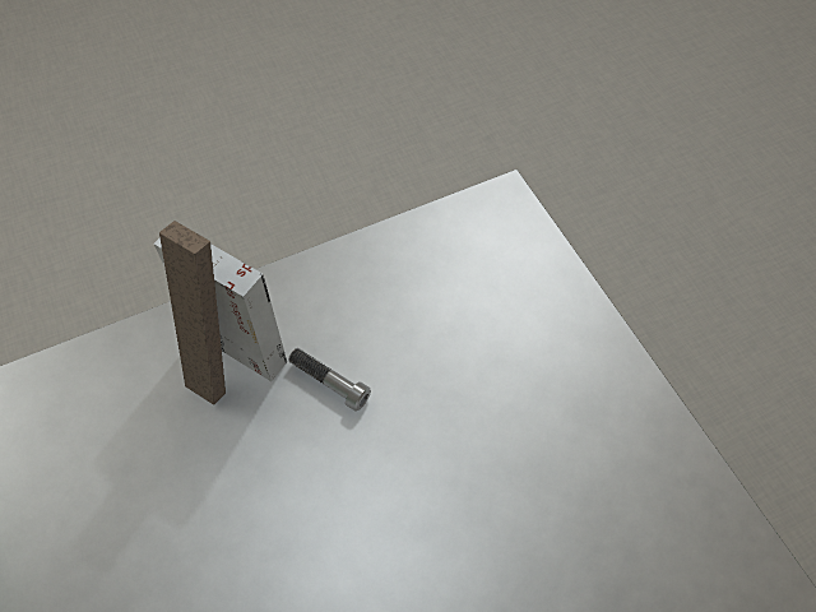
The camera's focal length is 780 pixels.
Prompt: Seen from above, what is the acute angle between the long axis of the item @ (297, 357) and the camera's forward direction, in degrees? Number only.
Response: 56

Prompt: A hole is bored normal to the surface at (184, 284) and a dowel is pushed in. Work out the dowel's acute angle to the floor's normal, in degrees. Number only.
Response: 78

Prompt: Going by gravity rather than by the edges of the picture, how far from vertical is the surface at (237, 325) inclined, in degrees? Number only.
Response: 0

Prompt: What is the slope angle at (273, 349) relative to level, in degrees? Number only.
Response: 90

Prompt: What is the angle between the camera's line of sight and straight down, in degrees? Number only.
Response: 31

